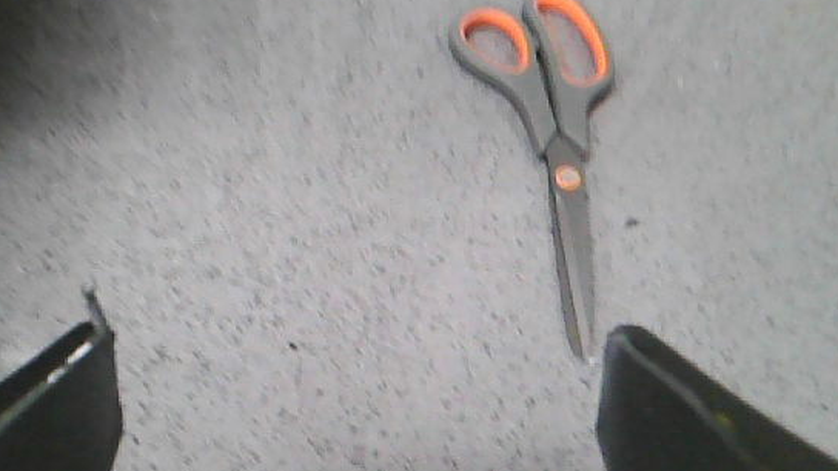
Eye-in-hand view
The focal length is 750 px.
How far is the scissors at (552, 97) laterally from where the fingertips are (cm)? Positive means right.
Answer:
8.9
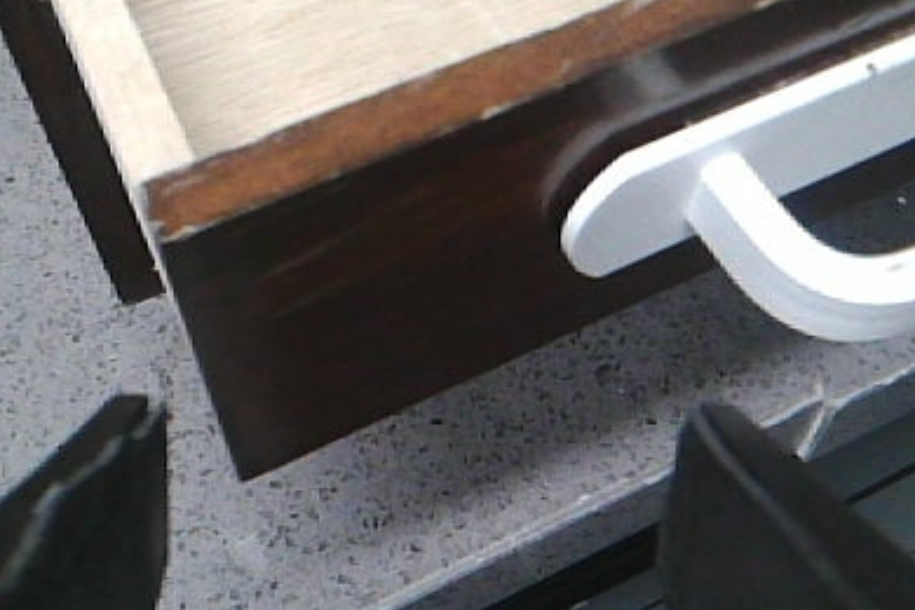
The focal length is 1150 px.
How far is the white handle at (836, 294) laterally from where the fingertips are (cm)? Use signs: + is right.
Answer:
5.6
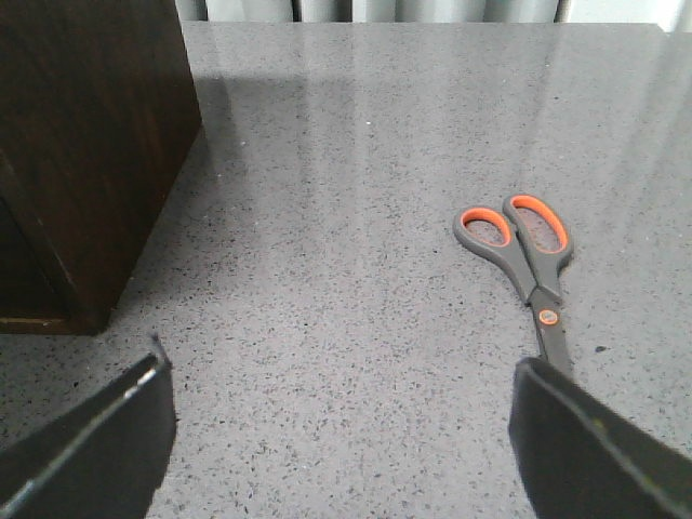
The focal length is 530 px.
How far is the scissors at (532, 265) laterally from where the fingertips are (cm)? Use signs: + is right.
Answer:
12.4
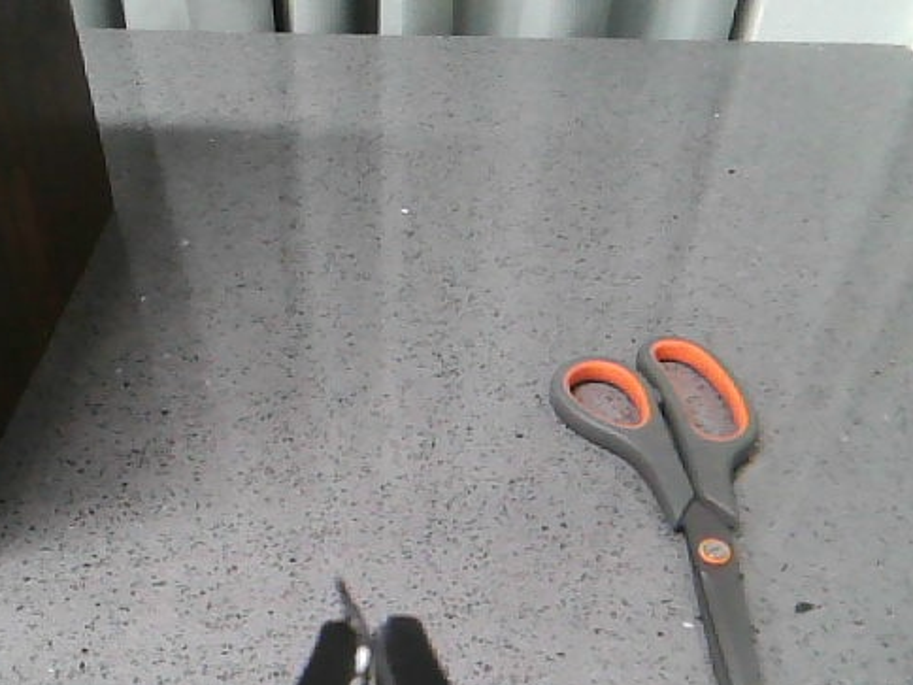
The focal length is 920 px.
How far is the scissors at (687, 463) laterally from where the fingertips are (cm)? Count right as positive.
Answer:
12.1
